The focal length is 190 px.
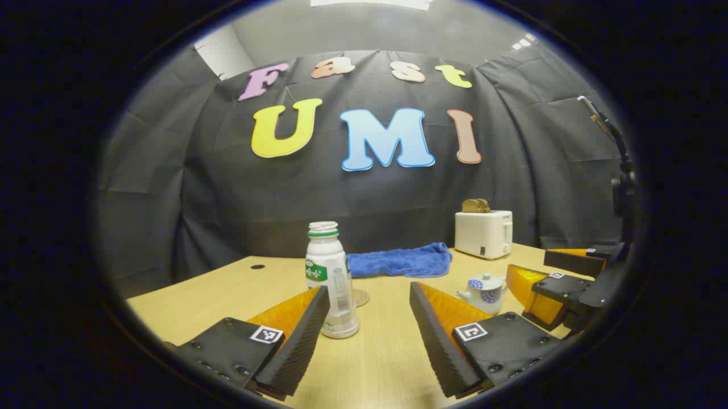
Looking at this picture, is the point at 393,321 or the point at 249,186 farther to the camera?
the point at 249,186

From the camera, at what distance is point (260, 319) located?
7.7 cm

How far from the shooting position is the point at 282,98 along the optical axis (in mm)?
667

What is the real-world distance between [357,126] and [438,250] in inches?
24.19

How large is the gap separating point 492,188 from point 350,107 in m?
0.78

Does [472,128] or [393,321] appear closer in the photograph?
[393,321]

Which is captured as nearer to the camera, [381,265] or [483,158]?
[381,265]

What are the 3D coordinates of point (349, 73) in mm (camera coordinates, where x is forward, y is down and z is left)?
(683, -776, 81)

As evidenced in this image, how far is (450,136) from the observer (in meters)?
0.70

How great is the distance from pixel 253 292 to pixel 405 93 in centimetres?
103.6

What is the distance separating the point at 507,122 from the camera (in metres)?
0.72

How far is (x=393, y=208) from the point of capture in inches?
26.89

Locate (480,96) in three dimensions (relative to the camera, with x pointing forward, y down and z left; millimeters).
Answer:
(714, -746, -685)

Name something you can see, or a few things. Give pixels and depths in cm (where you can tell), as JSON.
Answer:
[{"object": "coaster", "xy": [360, 297], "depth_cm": 34.2}, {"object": "water bottle", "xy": [331, 278]}, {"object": "teapot", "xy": [484, 292]}]

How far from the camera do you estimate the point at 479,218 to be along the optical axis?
53.4 cm

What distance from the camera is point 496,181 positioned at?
70.8cm

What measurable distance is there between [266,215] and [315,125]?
46.6cm

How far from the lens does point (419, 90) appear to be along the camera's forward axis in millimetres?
696
